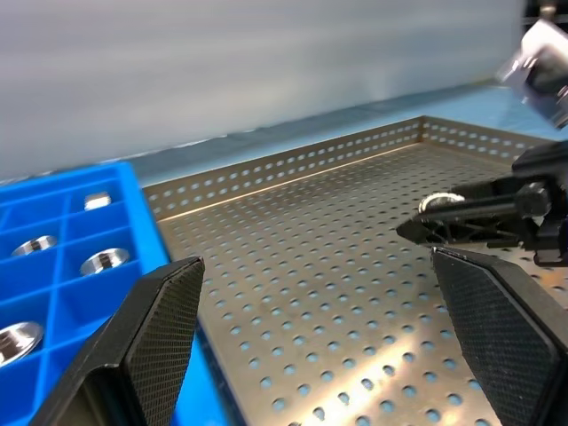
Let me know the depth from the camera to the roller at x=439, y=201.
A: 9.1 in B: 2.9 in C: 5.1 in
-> A: 9.1 in
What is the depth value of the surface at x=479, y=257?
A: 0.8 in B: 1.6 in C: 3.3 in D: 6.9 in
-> C: 3.3 in
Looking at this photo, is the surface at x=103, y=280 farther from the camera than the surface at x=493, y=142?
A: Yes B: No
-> B: No
